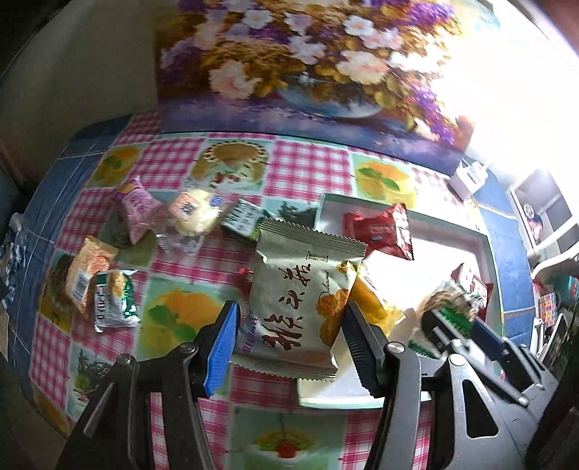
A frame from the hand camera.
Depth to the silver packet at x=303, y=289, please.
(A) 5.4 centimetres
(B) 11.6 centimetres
B
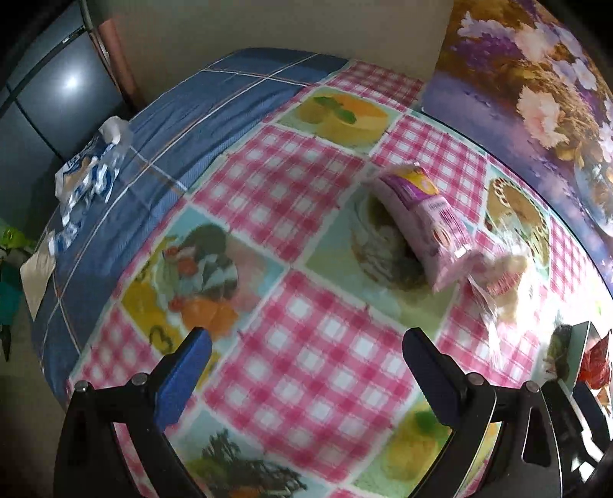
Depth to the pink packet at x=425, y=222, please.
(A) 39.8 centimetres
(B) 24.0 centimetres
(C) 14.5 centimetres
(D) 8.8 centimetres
C
